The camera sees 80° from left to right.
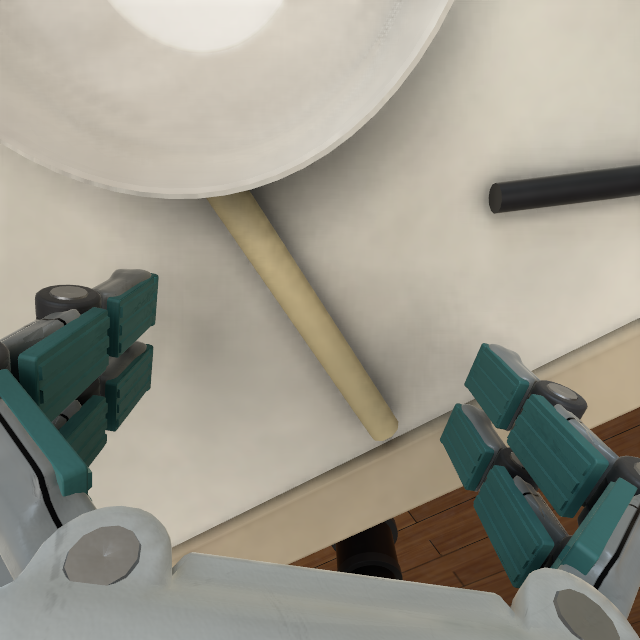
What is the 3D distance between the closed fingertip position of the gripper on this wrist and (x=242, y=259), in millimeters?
57

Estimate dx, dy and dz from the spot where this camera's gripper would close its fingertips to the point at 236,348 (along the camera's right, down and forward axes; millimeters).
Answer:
(-38, -4, 36)

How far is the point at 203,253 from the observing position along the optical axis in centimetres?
16.5

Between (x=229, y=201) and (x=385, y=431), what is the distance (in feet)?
0.412

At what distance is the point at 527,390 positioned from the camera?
0.401ft

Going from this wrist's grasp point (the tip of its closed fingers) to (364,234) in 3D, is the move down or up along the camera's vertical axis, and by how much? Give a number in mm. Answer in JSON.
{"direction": "up", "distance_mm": 54}

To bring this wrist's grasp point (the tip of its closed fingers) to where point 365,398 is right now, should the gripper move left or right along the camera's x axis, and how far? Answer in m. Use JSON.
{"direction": "right", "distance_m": 0.024}

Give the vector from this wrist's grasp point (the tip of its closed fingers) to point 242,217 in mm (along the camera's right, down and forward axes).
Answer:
(-27, -56, -3)

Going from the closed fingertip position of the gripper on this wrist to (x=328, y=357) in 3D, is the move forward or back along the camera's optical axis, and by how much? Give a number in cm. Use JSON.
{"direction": "forward", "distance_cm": 2.1}

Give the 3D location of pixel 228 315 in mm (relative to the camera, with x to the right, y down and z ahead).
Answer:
(-42, -2, 177)

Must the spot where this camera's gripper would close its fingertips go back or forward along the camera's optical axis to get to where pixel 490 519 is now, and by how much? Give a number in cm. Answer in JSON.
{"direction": "back", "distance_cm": 2.7}

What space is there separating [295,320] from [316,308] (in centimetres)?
1.0

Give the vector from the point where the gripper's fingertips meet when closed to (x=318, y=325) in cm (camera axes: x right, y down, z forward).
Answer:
(0.2, -1.5, 1.5)

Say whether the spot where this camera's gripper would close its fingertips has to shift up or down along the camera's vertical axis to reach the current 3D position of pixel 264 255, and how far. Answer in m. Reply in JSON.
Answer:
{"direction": "up", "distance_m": 0.043}

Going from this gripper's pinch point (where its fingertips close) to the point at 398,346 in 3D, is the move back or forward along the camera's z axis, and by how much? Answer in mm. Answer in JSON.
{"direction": "forward", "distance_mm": 37}

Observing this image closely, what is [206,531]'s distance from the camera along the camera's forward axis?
23.0 cm

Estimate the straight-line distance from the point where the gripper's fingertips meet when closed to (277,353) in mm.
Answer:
41

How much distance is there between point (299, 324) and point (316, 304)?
1.1 centimetres

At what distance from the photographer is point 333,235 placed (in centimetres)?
16.4

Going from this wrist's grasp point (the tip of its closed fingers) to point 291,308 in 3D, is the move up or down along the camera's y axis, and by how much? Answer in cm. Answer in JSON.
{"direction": "up", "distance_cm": 2.2}
